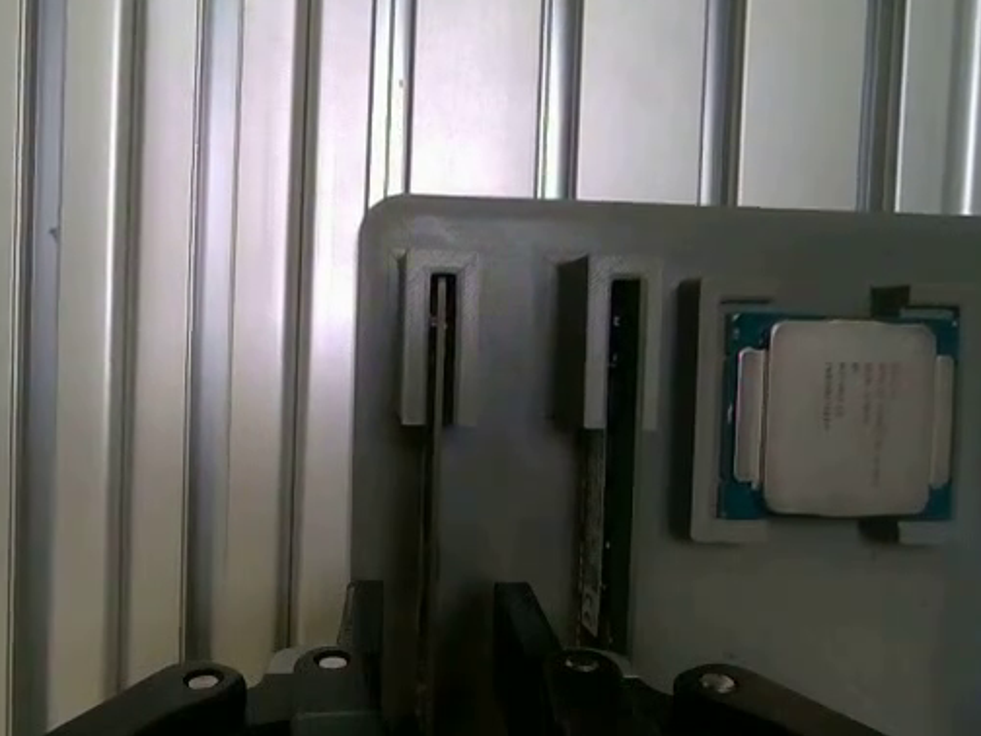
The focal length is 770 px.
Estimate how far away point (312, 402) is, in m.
0.180
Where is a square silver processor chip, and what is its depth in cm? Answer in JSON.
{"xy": [847, 409], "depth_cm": 16.4}
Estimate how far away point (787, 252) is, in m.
0.177
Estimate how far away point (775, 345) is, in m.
0.163
